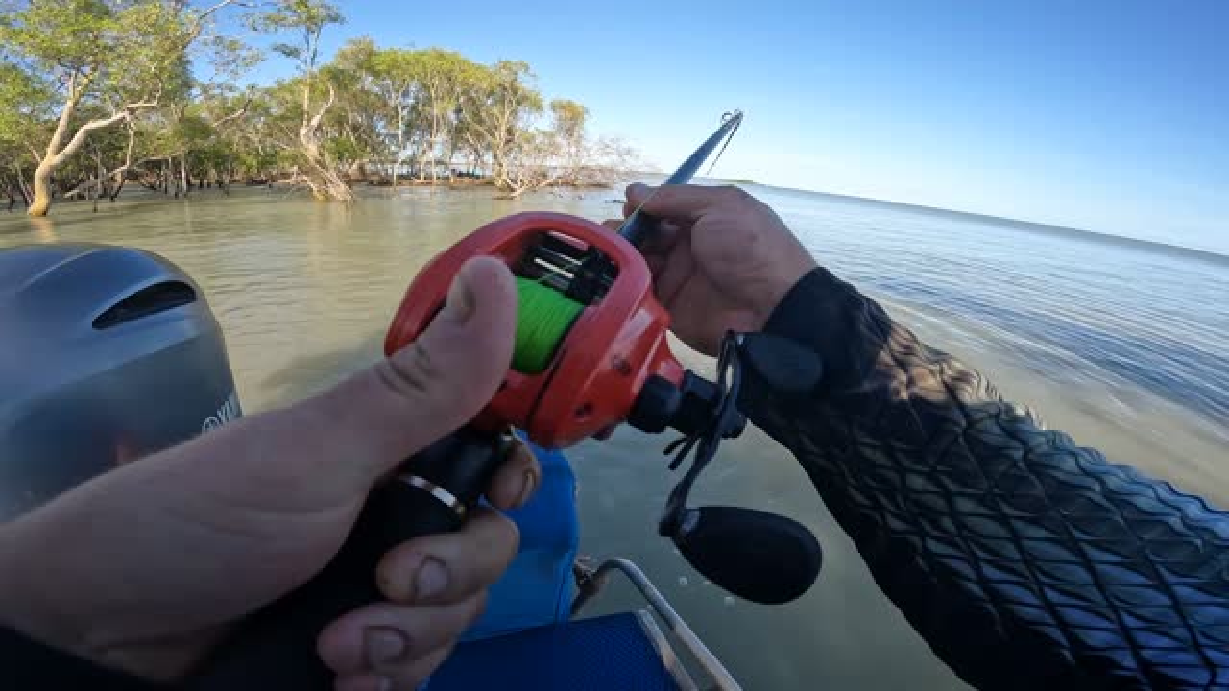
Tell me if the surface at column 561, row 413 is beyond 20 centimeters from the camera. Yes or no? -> yes
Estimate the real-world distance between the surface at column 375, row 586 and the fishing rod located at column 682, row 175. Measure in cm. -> Somewhere around 40.9 centimeters.
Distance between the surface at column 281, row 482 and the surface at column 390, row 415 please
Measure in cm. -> The distance is about 6.4 centimeters.
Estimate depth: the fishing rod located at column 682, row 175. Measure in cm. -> Around 60.8 centimeters.
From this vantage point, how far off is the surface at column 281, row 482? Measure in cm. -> Depth: 35.7 centimeters.
